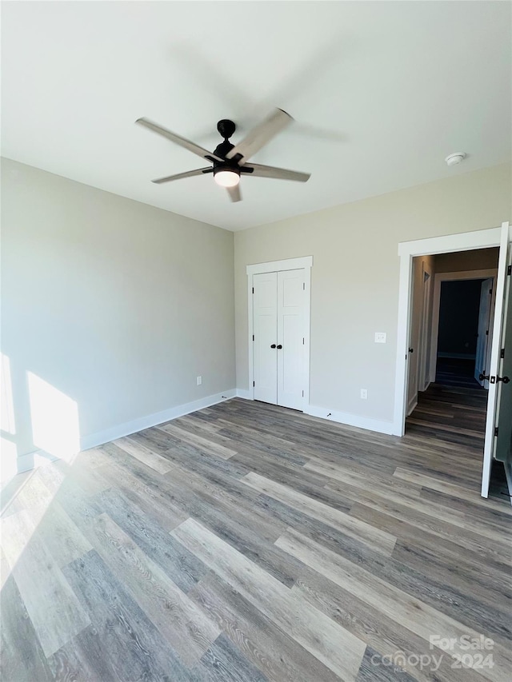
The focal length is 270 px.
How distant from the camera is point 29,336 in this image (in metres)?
2.58

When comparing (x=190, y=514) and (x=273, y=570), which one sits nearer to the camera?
(x=273, y=570)

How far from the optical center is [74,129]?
6.68 feet

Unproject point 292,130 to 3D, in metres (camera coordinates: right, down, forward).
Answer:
(0.27, -1.59, 2.04)

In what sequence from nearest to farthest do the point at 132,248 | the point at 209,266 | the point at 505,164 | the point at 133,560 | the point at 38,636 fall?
the point at 38,636
the point at 133,560
the point at 505,164
the point at 132,248
the point at 209,266

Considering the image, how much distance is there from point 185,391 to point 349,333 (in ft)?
8.10

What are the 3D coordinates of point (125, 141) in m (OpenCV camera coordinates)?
(-1.05, -1.61, 2.18)

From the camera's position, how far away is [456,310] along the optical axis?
812 cm

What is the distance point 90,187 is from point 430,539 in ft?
14.1

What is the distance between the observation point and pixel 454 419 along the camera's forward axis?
374cm

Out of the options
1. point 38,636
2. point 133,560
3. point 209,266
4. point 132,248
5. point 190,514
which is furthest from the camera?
point 209,266

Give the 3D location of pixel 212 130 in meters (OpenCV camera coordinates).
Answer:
(-0.33, -1.60, 2.06)

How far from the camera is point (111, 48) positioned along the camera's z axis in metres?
1.44

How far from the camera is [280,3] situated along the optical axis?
122cm

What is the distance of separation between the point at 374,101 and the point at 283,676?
3.08 meters

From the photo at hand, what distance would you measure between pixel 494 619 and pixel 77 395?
355 centimetres

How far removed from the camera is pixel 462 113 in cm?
186

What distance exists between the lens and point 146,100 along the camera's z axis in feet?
5.83

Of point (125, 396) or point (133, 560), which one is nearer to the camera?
point (133, 560)

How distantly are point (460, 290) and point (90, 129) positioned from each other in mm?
9407

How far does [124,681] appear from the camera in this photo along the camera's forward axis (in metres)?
1.09

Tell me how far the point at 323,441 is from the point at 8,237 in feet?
12.2

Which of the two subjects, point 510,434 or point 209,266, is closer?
point 510,434
